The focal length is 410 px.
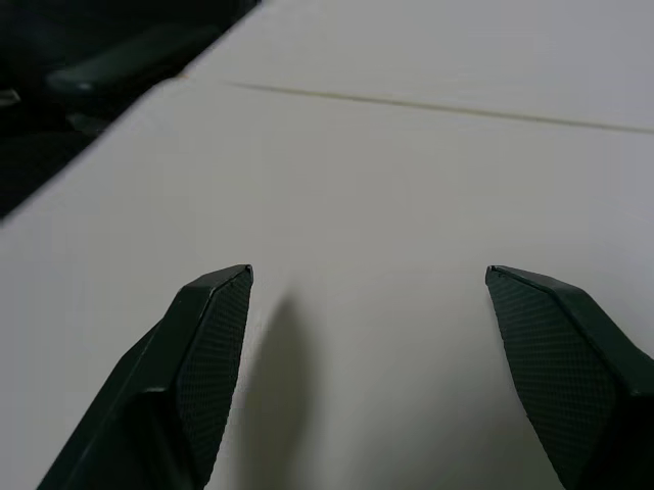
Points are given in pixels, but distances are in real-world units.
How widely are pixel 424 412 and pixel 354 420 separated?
0.68 inches

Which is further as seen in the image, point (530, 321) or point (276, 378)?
point (276, 378)

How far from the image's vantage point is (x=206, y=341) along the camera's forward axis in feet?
0.224

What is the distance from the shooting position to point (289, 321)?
0.119m

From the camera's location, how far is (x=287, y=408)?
0.101 metres

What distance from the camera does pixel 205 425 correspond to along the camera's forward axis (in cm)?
6.7

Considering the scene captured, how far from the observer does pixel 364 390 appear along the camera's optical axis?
10.3cm

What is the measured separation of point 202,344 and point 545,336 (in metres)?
0.062

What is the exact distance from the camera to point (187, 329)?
66 mm

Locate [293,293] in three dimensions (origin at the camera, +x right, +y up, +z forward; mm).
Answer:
(-10, -14, 125)

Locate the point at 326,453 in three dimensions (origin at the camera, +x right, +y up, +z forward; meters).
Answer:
(0.000, -0.048, 0.093)

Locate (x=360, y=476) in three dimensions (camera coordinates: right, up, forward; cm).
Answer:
(0.7, -5.2, 9.0)

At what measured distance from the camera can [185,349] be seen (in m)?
0.062

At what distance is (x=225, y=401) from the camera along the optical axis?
7.6cm

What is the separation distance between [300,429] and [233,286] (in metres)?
0.041

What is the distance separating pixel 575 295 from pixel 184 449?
0.072 m

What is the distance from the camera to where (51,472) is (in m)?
0.052

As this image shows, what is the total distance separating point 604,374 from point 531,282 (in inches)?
0.97

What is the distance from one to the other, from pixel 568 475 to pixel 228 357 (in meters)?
0.063
